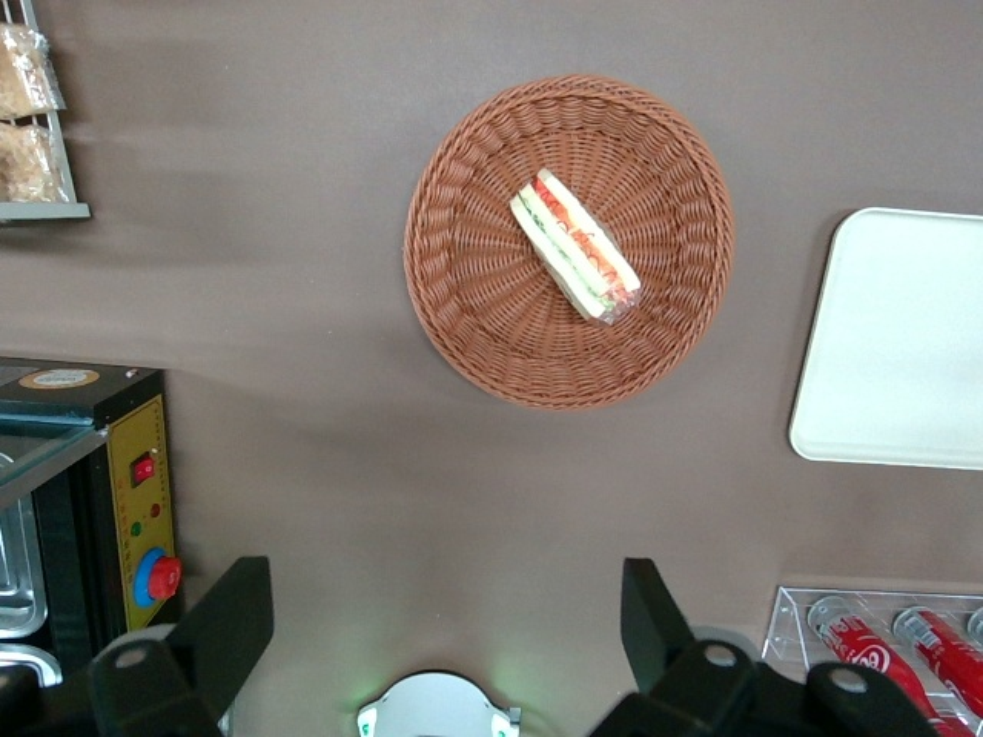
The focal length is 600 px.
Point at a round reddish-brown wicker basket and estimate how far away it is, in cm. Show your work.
Pixel: (461, 307)
Edges: (569, 76), (569, 409)
Apparent size = 409 - 76 = 333 px
True size ≈ 29.3 cm
Distance from the camera = focal length × true size / apparent size = 600 × 29.3 / 333 = 52.8 cm
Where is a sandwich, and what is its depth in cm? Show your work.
Pixel: (578, 246)
Edges: (548, 269), (600, 227)
Apparent size = √((600 - 548)² + (269 - 227)²) = 67 px
True size ≈ 5.5 cm
Distance from the camera = focal length × true size / apparent size = 600 × 5.5 / 67 = 49.3 cm
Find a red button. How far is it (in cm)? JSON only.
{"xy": [168, 576], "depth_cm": 59.9}
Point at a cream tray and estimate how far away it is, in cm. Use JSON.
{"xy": [908, 337], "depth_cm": 61.4}
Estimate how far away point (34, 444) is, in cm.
48.2
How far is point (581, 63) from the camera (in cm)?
53.7
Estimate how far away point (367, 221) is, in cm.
57.2
